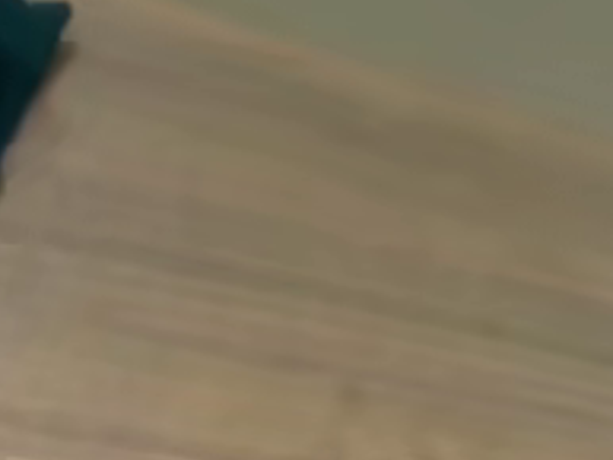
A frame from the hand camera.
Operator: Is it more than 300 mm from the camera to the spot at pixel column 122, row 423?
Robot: yes
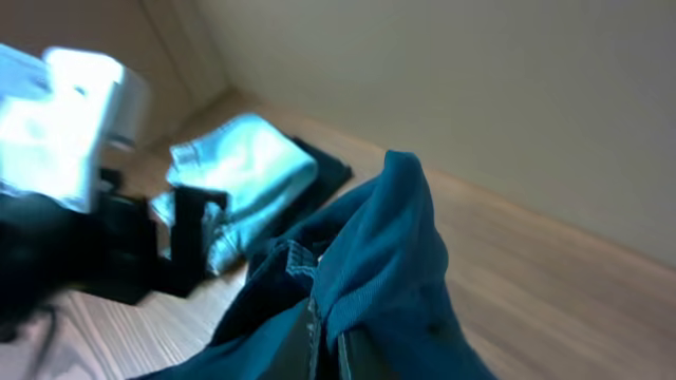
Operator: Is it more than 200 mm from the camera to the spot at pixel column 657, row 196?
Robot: yes
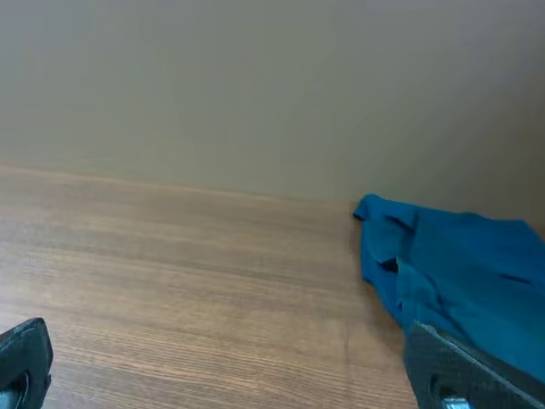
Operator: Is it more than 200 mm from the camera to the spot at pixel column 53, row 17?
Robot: yes
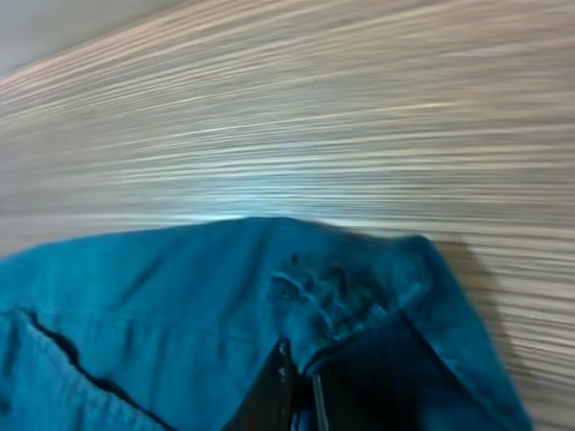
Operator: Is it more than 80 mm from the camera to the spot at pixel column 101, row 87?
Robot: yes
